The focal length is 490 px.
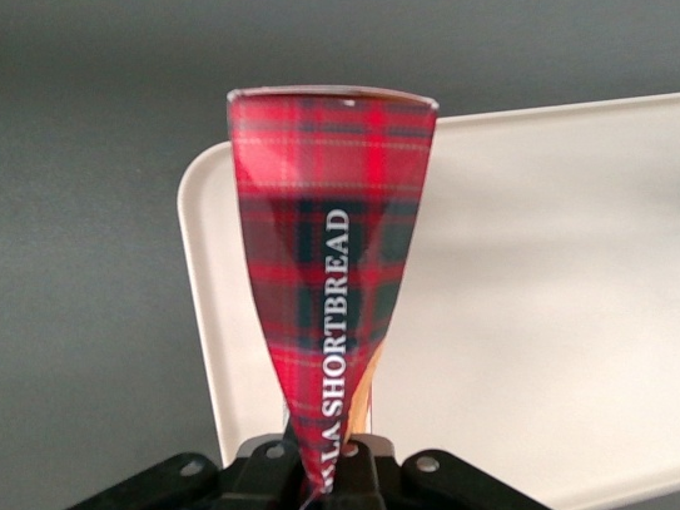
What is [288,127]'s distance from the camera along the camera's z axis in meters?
0.093

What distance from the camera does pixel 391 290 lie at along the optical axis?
0.105 m

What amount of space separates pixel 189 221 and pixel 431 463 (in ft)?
0.646

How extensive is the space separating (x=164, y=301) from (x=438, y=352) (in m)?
0.160

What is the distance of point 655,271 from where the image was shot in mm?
306

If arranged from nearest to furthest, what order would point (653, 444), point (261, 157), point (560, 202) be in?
point (261, 157)
point (560, 202)
point (653, 444)

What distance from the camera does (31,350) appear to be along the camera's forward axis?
25.8 cm

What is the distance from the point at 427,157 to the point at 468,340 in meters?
0.211

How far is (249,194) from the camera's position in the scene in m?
0.098

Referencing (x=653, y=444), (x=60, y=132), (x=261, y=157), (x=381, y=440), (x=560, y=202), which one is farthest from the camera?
(x=653, y=444)

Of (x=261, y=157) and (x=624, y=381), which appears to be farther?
(x=624, y=381)

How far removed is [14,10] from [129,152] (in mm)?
85

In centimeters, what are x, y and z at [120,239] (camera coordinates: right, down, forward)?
(-11.6, -0.8, 26.0)

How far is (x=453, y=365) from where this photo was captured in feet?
0.958

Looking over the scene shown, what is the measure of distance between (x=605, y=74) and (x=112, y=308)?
31.6 centimetres

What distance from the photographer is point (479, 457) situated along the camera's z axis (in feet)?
0.984

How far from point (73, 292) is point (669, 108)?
367 millimetres

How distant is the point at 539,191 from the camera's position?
0.946 feet

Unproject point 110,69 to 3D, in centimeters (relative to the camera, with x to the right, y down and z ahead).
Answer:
(-11.8, -9.5, 25.2)

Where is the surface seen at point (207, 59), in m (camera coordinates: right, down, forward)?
(-0.070, -0.103, 0.257)

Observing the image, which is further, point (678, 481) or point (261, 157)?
point (678, 481)

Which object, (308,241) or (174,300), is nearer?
(308,241)

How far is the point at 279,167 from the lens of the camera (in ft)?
0.310
